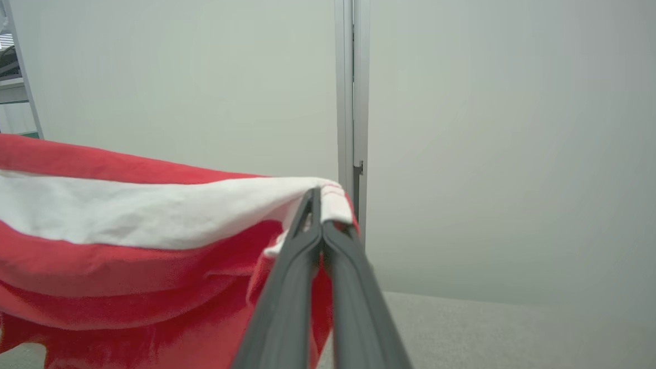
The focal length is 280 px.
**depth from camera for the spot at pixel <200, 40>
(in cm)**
64.6 centimeters.

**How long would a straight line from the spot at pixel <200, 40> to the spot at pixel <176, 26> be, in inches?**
The distance is about 3.0 inches.

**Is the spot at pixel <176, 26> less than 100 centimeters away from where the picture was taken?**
yes

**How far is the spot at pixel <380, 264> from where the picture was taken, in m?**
0.701 meters.

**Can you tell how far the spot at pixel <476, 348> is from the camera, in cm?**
Roughly 31.9 centimeters.

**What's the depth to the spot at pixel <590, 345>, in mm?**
Around 320 millimeters.

